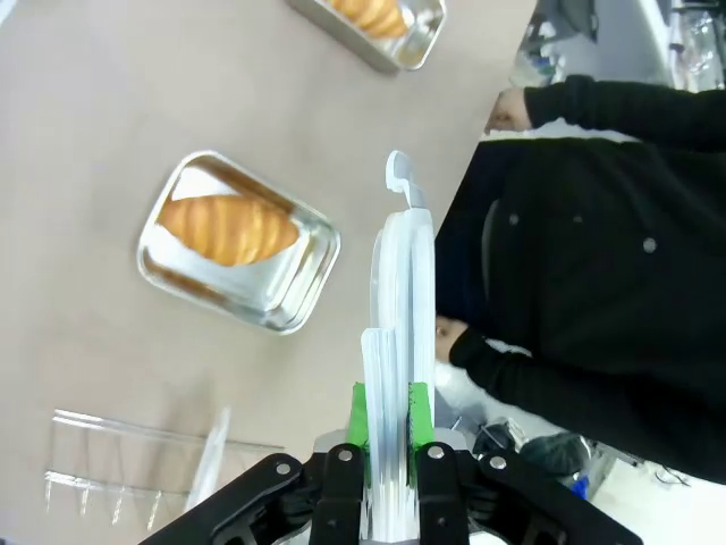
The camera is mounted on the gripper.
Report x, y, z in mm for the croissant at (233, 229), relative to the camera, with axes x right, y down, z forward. -122, -50, 370
